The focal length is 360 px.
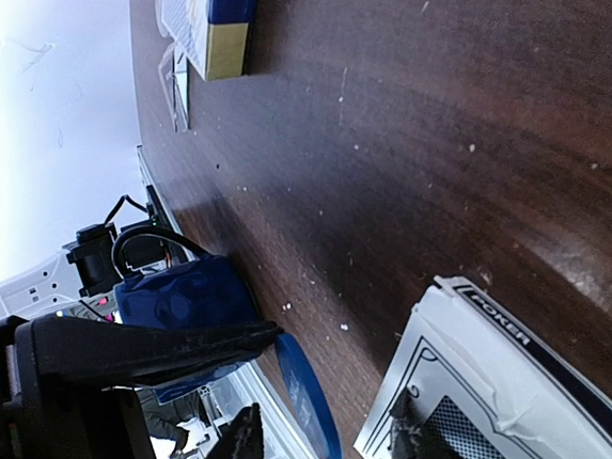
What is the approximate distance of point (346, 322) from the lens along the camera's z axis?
0.457 feet

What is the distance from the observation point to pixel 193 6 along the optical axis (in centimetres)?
13.1

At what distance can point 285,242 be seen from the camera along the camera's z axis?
6.53 inches

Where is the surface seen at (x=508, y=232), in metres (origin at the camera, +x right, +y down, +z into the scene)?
(0.043, 0.001, 0.069)

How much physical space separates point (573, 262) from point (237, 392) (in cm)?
40.8

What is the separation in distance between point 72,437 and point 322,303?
0.110 m

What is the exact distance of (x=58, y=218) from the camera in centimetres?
60.4

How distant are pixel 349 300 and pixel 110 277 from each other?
400 millimetres

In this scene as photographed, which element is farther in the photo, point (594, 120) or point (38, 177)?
point (38, 177)

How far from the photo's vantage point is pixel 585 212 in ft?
0.171

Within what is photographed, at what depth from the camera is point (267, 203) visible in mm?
170

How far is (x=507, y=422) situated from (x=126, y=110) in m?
0.644

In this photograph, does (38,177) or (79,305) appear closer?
(79,305)

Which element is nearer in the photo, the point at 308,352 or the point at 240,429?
the point at 240,429

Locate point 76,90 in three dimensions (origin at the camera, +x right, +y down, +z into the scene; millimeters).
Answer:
(-374, -224, 477)

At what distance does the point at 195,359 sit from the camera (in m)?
0.103

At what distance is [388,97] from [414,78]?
0.035 ft

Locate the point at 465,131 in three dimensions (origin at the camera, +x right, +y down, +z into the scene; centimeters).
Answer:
(3.4, -2.1, 7.1)

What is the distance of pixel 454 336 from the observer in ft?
0.237

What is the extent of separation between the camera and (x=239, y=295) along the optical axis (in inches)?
8.98

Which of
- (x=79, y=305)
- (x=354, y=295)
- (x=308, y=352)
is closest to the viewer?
(x=354, y=295)

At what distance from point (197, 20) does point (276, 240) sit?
0.108 meters

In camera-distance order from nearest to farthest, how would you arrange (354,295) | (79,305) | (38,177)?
(354,295)
(79,305)
(38,177)
